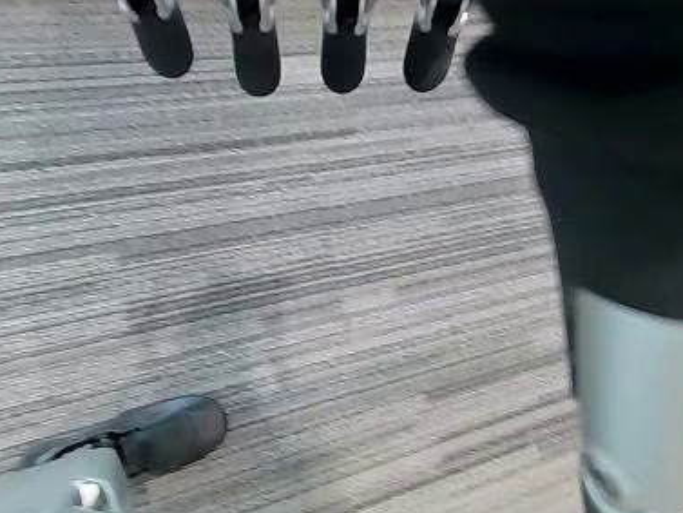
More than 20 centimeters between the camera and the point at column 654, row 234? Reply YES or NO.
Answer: NO.
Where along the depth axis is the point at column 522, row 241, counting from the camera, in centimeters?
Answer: 78.6 centimeters.
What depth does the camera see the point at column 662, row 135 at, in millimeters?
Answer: 57 millimeters.
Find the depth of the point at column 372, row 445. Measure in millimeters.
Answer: 646 millimeters.
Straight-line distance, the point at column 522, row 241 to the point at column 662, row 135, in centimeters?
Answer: 75.9 centimeters.
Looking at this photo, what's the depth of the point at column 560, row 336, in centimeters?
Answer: 78.6 centimeters.
